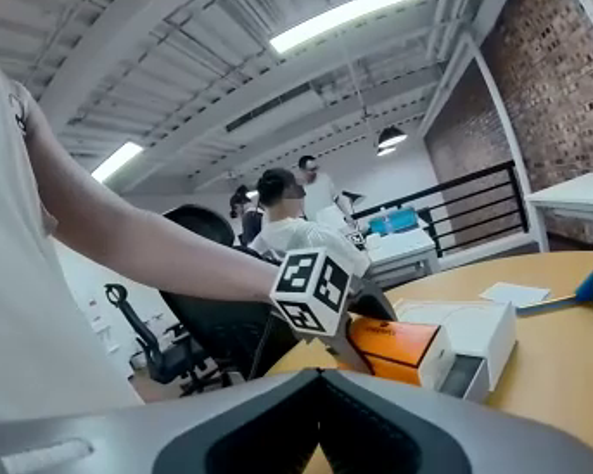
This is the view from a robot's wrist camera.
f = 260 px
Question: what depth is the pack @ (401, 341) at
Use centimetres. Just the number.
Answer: 24.2

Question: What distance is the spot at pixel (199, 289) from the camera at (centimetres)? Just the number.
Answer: 34.7

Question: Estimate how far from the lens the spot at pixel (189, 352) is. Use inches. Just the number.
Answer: 67.5

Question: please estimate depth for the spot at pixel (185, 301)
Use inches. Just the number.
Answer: 36.5

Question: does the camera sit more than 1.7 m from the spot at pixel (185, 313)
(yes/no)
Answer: no

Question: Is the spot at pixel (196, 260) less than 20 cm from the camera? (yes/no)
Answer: no

